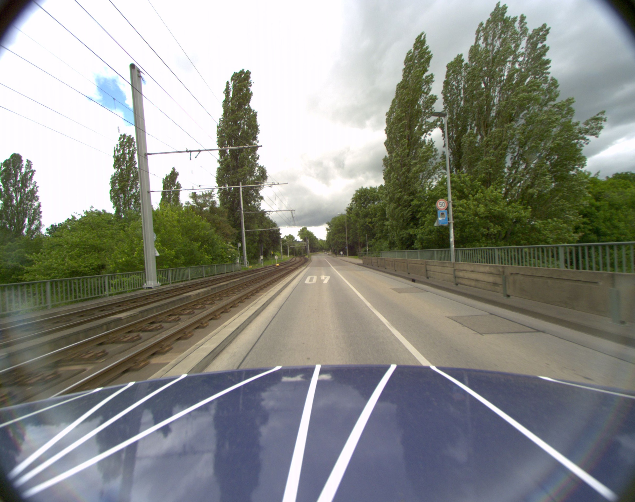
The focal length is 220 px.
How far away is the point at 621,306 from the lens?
3463mm

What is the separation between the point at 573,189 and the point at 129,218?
54.1 m

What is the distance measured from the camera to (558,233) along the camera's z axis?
58.2ft

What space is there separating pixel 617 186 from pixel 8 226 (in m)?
102

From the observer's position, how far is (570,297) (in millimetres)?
4187

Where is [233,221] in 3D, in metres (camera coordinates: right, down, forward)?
(-13.63, -5.08, 35.60)

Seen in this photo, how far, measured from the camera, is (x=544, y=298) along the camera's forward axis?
182 inches

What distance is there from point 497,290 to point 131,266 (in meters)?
19.7

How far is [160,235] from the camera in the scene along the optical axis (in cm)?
1651

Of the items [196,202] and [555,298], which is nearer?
[555,298]

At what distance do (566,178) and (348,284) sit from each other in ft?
78.7

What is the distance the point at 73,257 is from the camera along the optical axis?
19.6 metres

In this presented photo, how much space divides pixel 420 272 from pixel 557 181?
2561 cm

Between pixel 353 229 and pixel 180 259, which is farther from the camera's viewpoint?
pixel 353 229

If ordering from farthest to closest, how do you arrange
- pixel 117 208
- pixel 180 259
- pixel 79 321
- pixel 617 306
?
pixel 117 208
pixel 180 259
pixel 79 321
pixel 617 306

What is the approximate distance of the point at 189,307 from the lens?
7352 mm

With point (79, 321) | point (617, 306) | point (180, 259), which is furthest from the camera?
point (180, 259)

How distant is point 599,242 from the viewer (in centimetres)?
2702

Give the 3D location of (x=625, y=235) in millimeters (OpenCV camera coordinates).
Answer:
(35272, -2116, 25678)

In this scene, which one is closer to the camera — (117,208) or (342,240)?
(117,208)

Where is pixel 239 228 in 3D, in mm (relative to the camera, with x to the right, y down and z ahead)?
(-12257, -3892, 34680)

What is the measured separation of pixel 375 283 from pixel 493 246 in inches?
652

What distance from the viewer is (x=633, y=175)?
132ft
